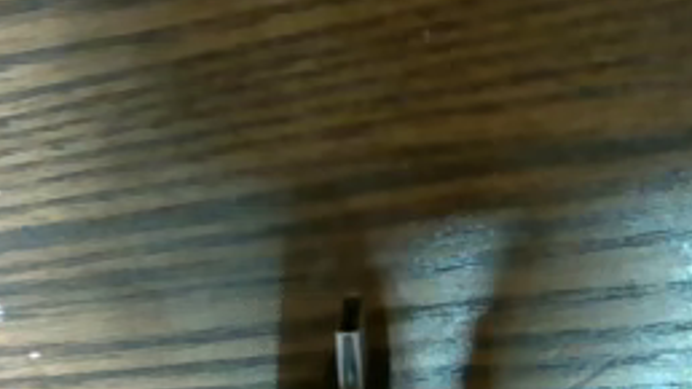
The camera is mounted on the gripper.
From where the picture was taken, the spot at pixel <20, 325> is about 10.0cm away.
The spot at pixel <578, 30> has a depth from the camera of 7.0cm.
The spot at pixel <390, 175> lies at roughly 8.1cm from the camera.
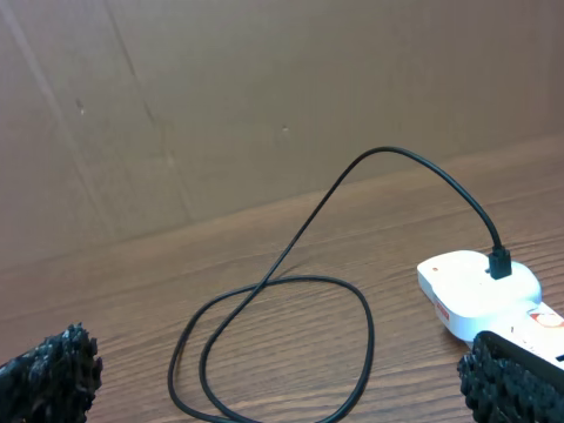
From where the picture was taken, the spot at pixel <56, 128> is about 58.5cm away.
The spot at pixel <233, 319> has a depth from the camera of 40.4cm.
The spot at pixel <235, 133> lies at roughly 59.3cm from the camera.
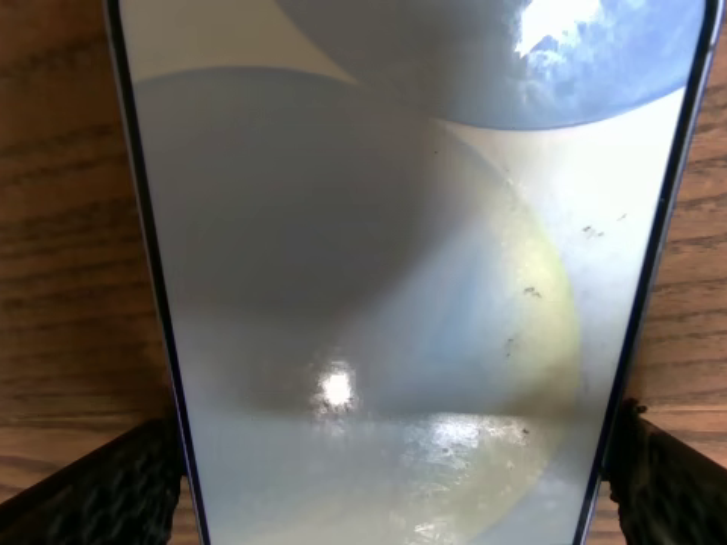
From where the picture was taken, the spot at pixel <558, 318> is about 7.3cm away.
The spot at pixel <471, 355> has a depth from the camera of 7.6cm.
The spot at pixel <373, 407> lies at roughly 8.0cm from the camera.
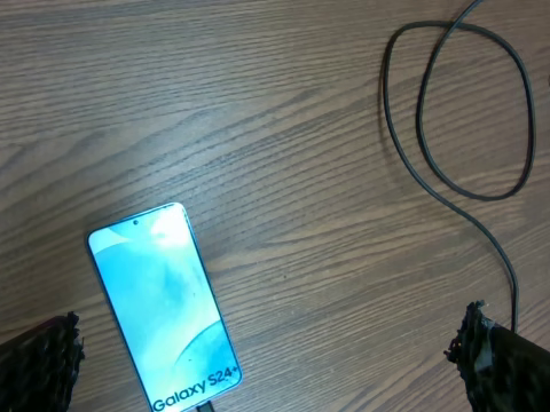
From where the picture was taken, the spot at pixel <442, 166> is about 38.9cm away.
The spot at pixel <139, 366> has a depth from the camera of 27.5cm.
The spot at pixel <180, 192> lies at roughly 29.4cm from the camera.
